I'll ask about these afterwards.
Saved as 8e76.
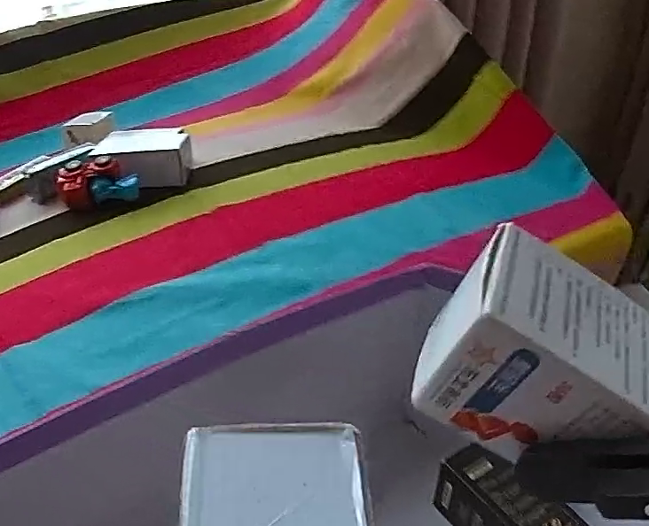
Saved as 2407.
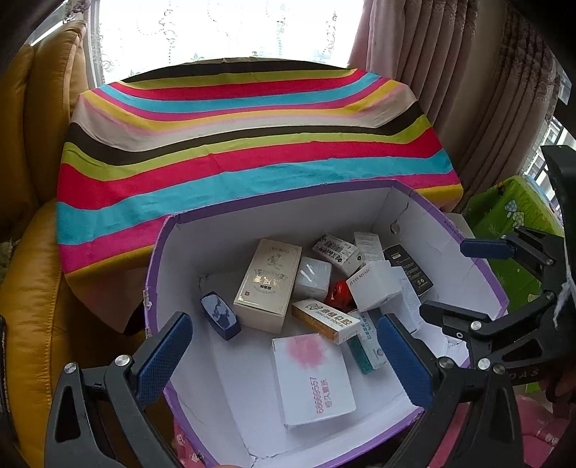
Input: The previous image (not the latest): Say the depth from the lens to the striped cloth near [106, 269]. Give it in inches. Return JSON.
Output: {"estimate_in": 12.5}
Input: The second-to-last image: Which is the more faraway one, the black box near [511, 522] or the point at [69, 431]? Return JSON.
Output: {"estimate": "black box near [511, 522]"}
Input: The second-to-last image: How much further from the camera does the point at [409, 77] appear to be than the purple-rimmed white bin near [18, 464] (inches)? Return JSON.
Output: {"estimate_in": 16.8}
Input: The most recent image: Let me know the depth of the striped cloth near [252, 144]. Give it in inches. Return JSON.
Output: {"estimate_in": 13.6}
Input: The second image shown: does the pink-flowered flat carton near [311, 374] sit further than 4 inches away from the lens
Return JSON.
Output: {"estimate": true}
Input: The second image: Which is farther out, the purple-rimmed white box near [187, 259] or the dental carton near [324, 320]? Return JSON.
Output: {"estimate": "purple-rimmed white box"}
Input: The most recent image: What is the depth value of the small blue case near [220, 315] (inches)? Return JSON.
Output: {"estimate_in": 8.1}
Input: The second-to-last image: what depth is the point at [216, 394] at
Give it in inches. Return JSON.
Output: {"estimate_in": 7.9}
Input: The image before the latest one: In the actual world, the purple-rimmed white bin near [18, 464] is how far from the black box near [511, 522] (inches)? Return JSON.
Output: {"estimate_in": 8.2}
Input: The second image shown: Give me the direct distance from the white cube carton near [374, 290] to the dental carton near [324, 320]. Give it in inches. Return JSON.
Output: {"estimate_in": 2.3}
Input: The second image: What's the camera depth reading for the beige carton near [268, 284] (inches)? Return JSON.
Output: {"estimate_in": 8.2}
